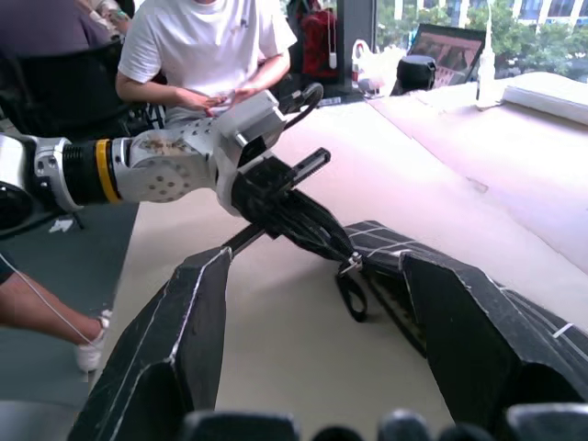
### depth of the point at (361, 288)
0.286 meters

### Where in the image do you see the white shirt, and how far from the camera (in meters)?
(206, 55), 0.998 meters

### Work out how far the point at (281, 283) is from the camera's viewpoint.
0.313 meters

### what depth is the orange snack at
not in view

